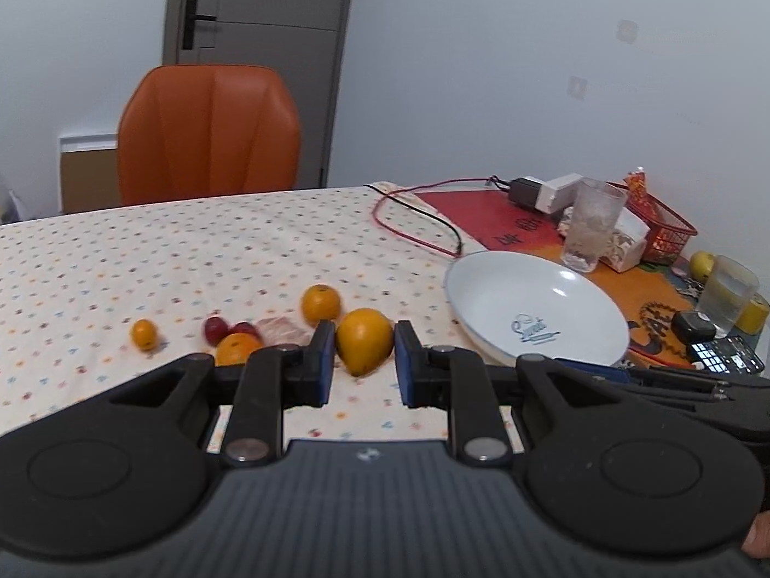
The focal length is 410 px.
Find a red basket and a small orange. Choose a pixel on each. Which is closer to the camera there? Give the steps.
Red basket: at (668, 234), depth ≈ 59.0 cm
Small orange: at (322, 303), depth ≈ 36.2 cm
Depths: 36.2 < 59.0
Closer: small orange
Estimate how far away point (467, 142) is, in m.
1.283
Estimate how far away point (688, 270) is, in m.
0.607
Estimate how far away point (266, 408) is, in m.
0.074
